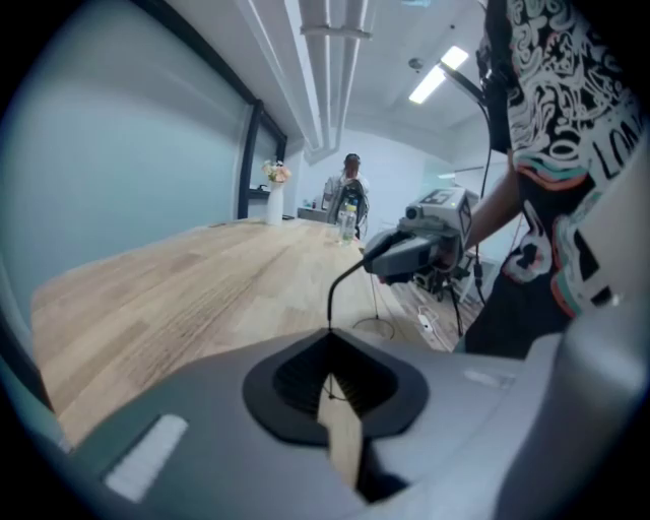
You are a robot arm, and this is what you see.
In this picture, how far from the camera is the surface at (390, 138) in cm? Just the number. 283.9
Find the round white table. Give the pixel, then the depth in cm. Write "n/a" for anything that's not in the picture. n/a
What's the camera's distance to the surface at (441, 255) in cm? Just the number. 18.9
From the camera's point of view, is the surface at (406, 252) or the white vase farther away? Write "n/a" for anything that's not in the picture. white vase
